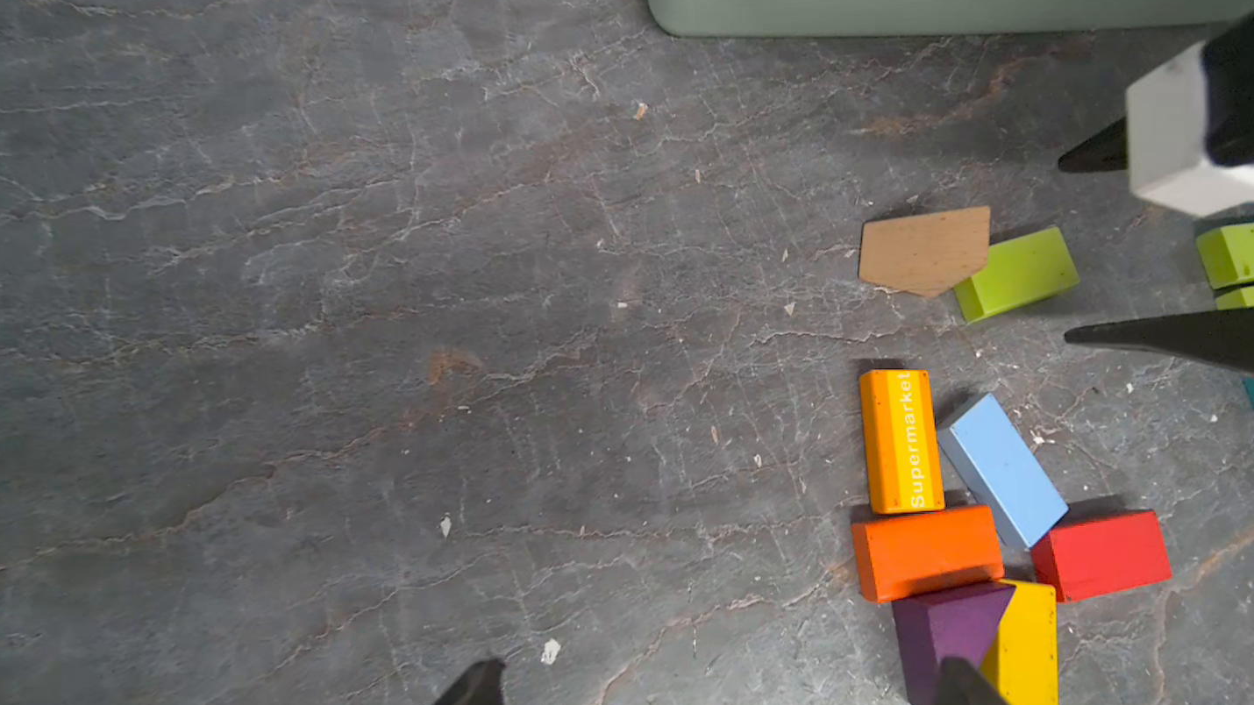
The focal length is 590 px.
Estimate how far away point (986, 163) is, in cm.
31.4
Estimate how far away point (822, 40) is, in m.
0.308
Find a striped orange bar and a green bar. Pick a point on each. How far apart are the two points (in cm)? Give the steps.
Striped orange bar: at (902, 455), depth ≈ 25.3 cm
Green bar: at (1031, 268), depth ≈ 28.6 cm
Difference in the image plane ≈ 10.9 cm
Depth difference = 28.6 − 25.3 = 3.3 cm
Distance = √(difference in the image plane² + depth difference²) = √(10.9² + 3.3²) = 11.4 cm
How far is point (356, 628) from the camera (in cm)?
21.1
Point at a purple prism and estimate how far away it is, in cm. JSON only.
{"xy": [944, 623], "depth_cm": 22.8}
